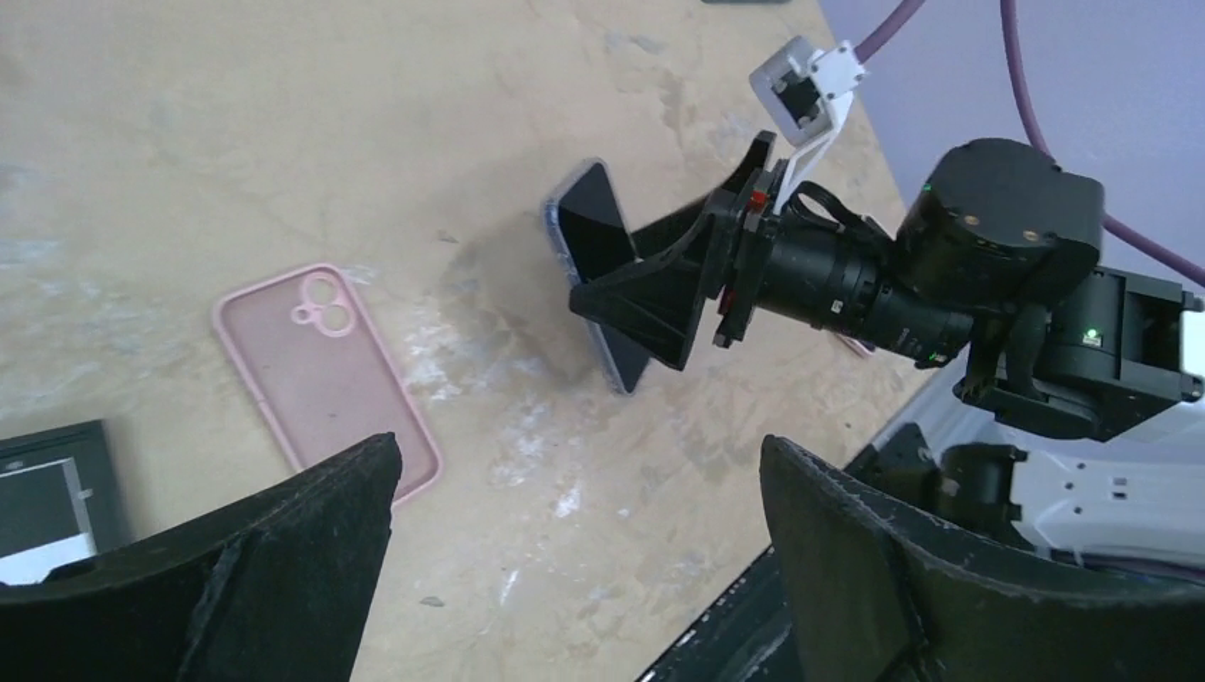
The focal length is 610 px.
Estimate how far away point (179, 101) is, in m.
0.35
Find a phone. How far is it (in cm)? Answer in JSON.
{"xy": [583, 219], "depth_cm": 35.8}
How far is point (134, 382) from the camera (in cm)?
31.6
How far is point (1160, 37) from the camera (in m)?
0.53
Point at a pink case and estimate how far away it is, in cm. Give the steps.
Location: (299, 337)
Opposite edges: (268, 423), (389, 358)
Apparent span = √((389 - 268)² + (423 - 358)²) = 137 px
True span ≈ 7.7 cm
Depth = focal length × true span / apparent span = 610 × 7.7 / 137 = 34.3 cm
